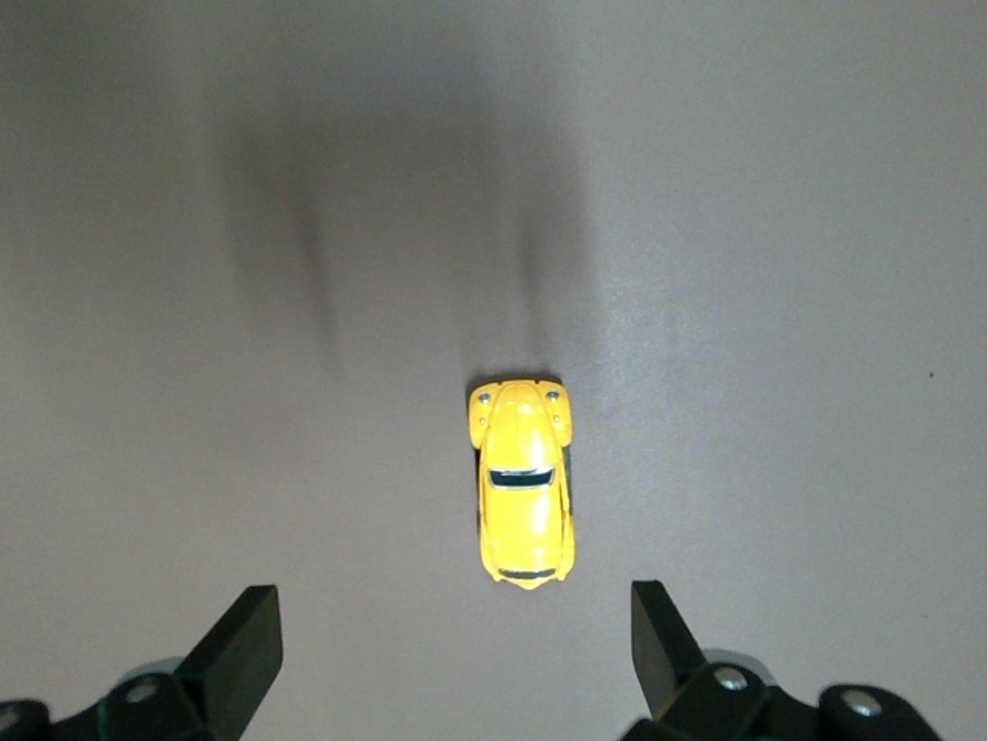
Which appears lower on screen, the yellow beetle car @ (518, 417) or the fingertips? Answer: the fingertips
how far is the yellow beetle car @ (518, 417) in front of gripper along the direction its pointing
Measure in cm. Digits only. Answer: 8.8
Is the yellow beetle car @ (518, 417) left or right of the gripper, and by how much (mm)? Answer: right: 21
